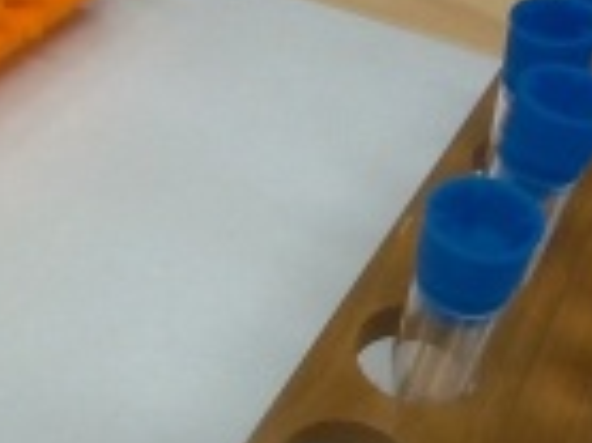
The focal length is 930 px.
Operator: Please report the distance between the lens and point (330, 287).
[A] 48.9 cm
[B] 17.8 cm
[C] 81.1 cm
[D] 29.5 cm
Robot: D
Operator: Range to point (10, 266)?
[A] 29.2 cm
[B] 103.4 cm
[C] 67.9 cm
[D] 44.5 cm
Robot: A
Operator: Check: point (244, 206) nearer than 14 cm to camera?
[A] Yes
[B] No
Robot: B
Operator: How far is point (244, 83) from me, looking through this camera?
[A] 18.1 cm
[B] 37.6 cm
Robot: B
